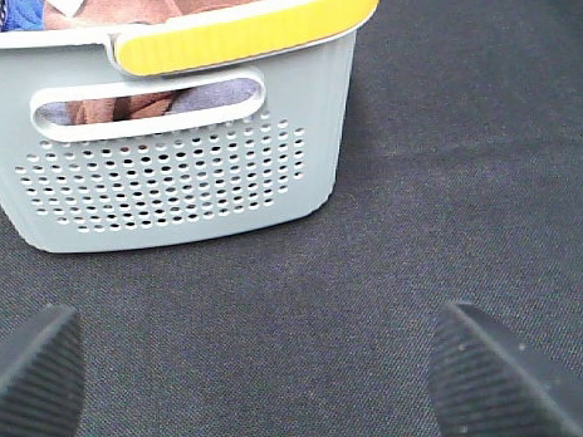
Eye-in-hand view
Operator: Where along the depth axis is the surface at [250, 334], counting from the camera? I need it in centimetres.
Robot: about 39.7 centimetres
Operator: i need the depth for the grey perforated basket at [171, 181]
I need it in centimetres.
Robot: about 37.5 centimetres
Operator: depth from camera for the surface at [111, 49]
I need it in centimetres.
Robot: about 27.4 centimetres
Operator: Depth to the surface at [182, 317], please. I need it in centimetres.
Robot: about 40.4 centimetres
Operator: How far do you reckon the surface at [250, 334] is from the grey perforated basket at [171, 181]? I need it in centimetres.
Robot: about 11.0 centimetres
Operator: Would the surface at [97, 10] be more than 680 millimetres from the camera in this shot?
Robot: no
